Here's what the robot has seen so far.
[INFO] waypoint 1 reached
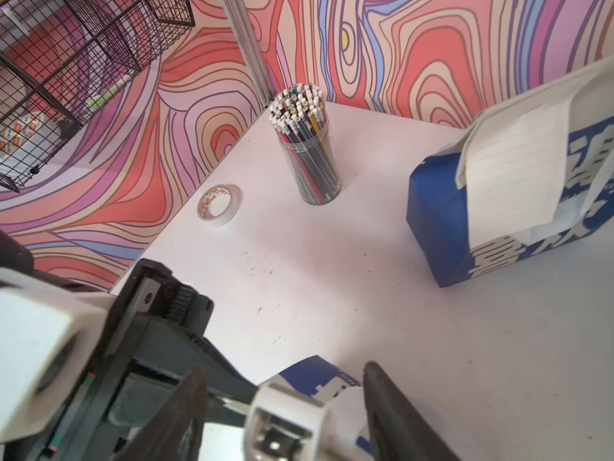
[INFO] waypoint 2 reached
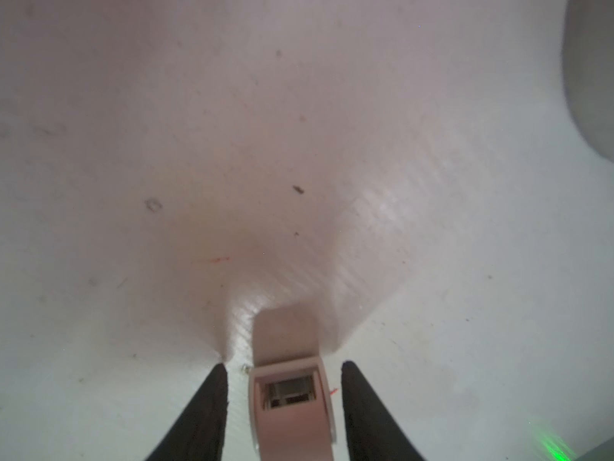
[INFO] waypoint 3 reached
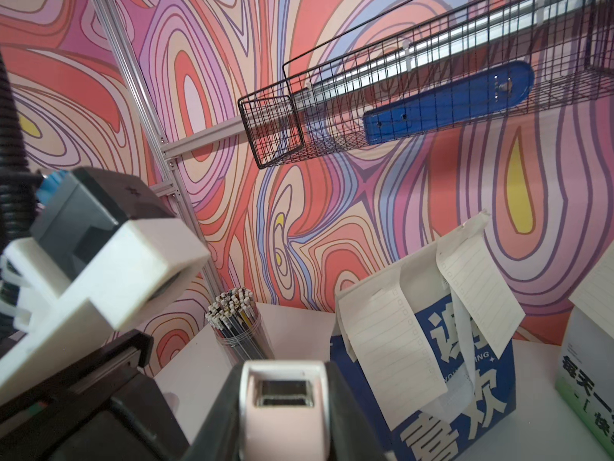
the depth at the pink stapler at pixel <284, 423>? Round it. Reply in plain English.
About 0.08 m.
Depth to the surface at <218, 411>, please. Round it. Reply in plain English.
0.07 m, roughly.
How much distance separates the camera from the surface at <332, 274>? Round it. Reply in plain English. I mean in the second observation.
Roughly 0.10 m.
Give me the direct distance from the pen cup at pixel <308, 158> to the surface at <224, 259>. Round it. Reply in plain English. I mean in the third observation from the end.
I get 0.25 m.
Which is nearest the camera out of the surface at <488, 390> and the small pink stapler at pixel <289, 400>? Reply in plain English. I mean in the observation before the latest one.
That's the small pink stapler at pixel <289, 400>.
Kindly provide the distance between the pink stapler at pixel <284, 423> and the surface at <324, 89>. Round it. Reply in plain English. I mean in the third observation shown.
Around 0.44 m, point to point.
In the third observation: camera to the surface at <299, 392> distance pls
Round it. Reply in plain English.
Estimated at 0.09 m.
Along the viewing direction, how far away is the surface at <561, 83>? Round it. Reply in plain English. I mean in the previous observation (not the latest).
It's 0.08 m away.
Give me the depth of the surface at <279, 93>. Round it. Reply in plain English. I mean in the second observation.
I'd say 0.07 m.
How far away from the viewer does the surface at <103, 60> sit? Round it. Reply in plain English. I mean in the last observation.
Around 0.58 m.
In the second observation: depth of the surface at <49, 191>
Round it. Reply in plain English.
I'd estimate 0.07 m.
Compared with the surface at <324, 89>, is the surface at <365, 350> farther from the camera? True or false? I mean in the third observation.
false
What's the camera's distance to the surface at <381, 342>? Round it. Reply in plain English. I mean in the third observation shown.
Roughly 0.26 m from the viewpoint.
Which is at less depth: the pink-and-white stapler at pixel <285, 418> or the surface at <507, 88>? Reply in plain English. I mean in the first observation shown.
The pink-and-white stapler at pixel <285, 418>, by the look of it.
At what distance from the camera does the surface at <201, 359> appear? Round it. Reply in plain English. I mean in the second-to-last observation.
0.10 m.
